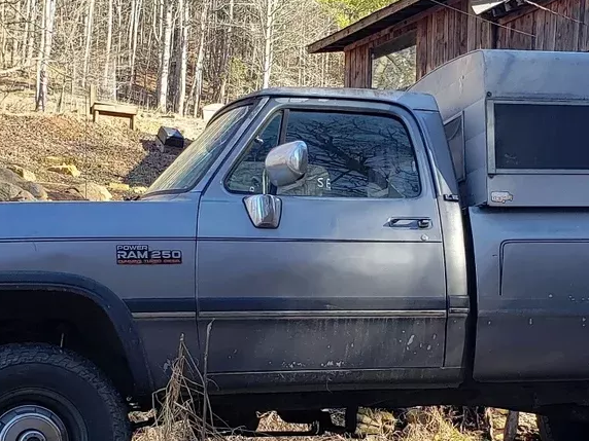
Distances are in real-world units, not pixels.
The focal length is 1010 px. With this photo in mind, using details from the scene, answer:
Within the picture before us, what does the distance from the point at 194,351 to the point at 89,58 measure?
4509cm

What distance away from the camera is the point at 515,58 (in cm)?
519

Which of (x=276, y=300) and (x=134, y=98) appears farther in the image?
(x=134, y=98)

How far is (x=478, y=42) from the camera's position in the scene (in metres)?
20.4

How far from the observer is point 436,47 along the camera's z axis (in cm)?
2188

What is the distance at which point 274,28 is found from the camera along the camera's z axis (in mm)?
44039

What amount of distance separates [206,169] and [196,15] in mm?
45823

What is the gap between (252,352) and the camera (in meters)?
4.73

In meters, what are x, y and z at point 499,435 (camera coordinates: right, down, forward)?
(1.70, 1.78, 8.14)

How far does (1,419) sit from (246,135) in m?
1.75

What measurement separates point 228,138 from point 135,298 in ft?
3.19

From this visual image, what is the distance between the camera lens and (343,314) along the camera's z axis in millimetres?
4787

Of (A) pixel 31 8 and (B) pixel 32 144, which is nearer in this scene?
(B) pixel 32 144

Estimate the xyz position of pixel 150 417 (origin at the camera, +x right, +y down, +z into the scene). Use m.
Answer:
(-0.73, 1.01, 5.19)

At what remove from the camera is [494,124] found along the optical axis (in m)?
5.09

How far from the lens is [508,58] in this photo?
518 cm

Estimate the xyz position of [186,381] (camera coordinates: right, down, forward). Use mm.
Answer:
(-465, 701, 4393)

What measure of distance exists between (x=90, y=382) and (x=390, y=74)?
43395 mm

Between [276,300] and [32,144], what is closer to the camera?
[276,300]

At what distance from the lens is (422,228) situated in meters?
4.94

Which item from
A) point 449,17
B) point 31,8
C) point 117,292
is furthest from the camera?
point 31,8

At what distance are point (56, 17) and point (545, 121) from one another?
45.4 meters

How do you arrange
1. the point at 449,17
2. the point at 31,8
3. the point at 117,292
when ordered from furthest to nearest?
the point at 31,8, the point at 449,17, the point at 117,292
